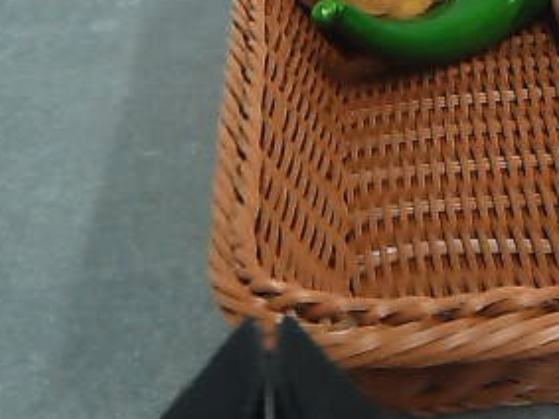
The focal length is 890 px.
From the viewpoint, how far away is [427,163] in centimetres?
33.2

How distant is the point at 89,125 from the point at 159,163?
0.165ft

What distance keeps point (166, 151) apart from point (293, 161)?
10.4 centimetres

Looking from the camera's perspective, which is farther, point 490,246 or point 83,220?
point 83,220

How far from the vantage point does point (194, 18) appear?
476 mm

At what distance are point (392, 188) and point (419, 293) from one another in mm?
53

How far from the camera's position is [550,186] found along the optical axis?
0.313 metres

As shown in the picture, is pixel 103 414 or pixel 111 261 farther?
pixel 111 261

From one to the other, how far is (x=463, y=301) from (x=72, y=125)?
0.823 ft

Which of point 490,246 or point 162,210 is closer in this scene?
point 490,246

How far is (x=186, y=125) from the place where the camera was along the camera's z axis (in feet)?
1.288

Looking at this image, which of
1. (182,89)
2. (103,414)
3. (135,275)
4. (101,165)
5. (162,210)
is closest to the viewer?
(103,414)

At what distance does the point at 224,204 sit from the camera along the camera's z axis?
0.800ft

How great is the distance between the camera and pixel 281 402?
0.109 meters

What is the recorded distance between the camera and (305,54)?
0.354 meters

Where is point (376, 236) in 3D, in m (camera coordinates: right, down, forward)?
(0.033, 0.009, 0.305)

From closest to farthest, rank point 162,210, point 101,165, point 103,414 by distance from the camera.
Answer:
point 103,414 → point 162,210 → point 101,165

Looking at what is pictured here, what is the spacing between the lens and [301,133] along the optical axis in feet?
1.012

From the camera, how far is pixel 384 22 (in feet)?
1.132

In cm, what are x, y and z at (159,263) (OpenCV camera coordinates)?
(-4.3, 1.9, 32.4)

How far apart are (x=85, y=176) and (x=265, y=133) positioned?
12.3 cm

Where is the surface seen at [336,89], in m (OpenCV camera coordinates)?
(0.024, -0.050, 0.370)

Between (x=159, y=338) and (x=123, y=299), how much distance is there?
0.083 feet
